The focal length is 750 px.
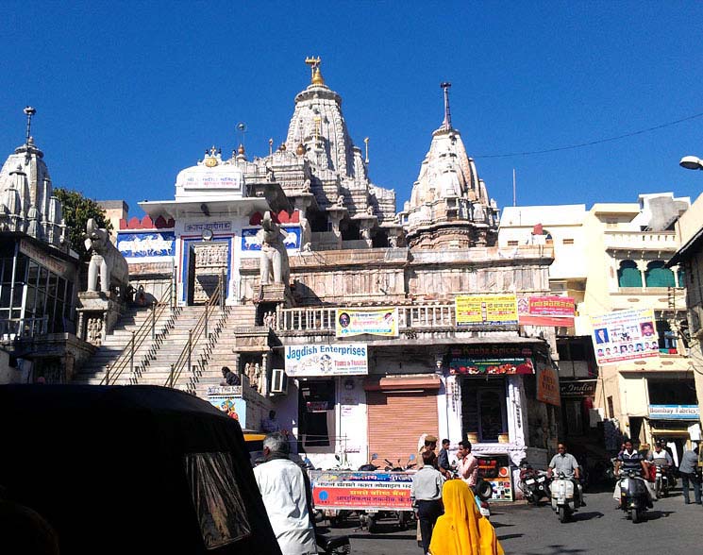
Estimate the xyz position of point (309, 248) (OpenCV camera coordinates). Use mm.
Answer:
(-1870, -1268, 32906)

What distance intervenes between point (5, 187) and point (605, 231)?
98.9 feet

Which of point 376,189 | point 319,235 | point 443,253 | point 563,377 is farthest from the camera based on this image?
point 376,189

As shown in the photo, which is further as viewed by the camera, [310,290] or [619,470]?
[310,290]

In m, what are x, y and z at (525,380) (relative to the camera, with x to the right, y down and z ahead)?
(5.41, 3.22, 23.30)

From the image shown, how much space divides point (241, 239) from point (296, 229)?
2512mm

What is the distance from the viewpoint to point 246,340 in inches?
869

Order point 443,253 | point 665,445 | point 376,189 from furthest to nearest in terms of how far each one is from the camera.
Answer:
point 376,189 → point 443,253 → point 665,445

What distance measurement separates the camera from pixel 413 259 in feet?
103

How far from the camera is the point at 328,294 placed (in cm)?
3108

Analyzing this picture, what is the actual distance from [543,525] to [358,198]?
1559 inches

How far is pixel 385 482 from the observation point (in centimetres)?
1300

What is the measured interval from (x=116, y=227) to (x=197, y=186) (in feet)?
61.4

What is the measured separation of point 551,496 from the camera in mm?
15664

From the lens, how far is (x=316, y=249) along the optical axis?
39875 millimetres

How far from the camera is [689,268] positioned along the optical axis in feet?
81.1

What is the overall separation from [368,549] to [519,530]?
11.6 ft

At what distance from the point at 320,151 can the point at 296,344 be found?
35796mm

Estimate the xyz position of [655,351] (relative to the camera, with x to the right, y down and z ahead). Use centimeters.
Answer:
(906, 221, 2228)

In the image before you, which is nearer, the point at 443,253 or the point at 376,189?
the point at 443,253

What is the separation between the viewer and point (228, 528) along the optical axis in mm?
4176

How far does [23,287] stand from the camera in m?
24.4

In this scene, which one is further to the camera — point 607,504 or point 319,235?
point 319,235
